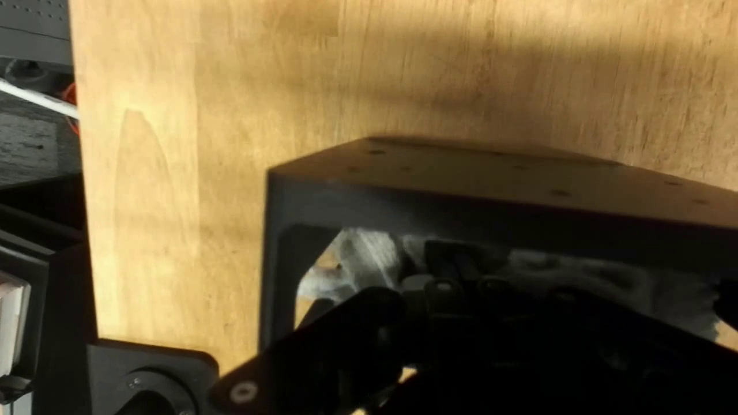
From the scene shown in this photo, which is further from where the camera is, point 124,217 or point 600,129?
point 124,217

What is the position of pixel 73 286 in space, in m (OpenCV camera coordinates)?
(-0.567, 0.146, 0.808)

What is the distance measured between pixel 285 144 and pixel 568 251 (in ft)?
0.56

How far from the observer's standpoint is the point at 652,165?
206mm

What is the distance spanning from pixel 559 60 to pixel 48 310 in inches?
35.87

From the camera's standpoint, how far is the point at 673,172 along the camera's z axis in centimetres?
20.5

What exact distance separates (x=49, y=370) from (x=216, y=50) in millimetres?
892

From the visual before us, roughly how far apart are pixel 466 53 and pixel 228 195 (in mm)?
147

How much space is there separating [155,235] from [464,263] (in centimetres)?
18.4

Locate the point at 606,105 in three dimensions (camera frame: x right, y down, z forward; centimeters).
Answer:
(11.3, -5.0, 20.3)

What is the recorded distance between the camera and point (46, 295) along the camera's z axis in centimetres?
75.0

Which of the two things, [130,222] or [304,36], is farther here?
[130,222]

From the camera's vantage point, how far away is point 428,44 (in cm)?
20.7

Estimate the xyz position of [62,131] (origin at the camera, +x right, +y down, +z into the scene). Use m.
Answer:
(-0.870, -0.223, 1.196)

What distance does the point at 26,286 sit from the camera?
731mm

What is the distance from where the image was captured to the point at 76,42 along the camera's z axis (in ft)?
0.75

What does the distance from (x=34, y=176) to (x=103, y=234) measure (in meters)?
1.29

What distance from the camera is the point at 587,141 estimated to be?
0.680ft

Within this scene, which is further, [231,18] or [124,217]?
[124,217]

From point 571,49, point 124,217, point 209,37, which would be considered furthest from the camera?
point 124,217

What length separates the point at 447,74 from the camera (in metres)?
0.21

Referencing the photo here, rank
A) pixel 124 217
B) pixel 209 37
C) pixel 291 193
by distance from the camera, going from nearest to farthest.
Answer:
pixel 291 193, pixel 209 37, pixel 124 217

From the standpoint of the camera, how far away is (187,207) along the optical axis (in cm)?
24.2
